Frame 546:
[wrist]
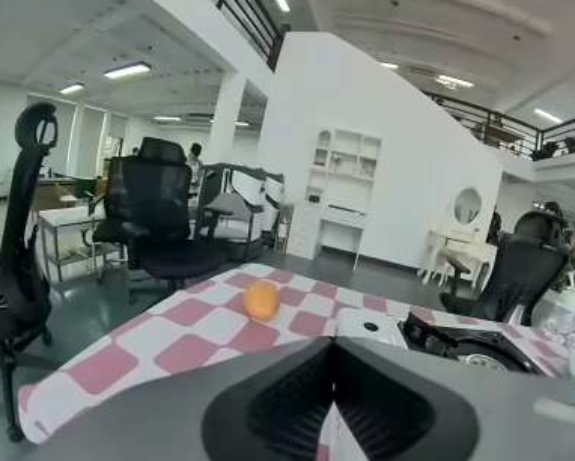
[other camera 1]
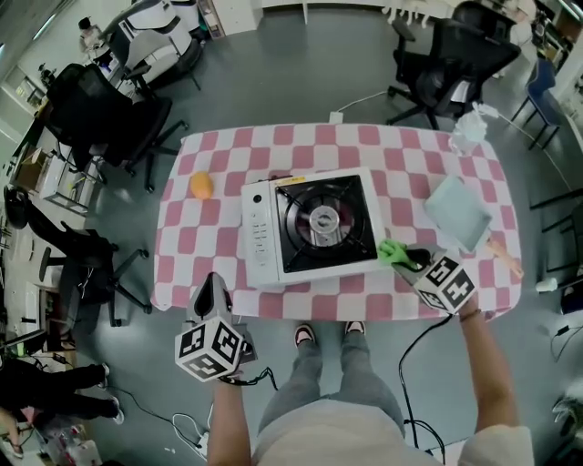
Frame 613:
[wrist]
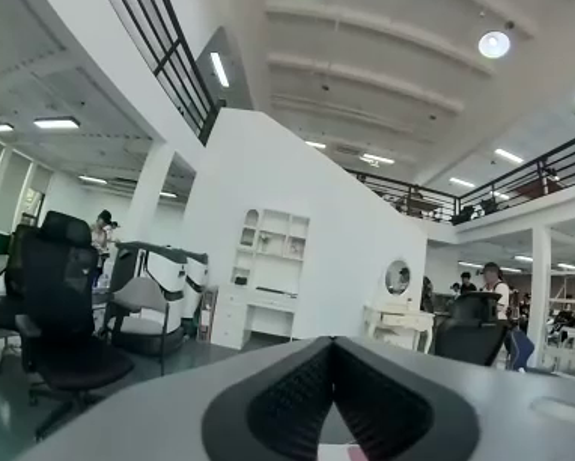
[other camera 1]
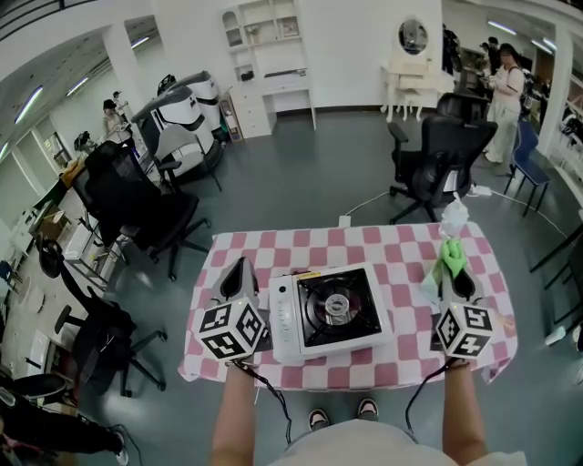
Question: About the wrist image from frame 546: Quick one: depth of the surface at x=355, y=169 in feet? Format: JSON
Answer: {"result_ft": 10.2}

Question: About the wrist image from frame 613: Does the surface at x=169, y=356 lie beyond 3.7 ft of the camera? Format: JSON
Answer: {"result": true}

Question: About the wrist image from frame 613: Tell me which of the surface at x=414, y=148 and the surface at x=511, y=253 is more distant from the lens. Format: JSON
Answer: {"result": "surface at x=414, y=148"}

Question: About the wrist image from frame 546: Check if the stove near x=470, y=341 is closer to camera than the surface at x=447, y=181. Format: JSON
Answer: {"result": true}

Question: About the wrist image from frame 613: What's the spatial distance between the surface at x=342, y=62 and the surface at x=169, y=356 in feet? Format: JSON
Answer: {"result_ft": 21.7}

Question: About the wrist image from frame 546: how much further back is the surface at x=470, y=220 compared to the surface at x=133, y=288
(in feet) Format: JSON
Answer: {"result_ft": 3.9}

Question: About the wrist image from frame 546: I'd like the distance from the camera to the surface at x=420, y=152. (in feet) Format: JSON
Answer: {"result_ft": 9.2}

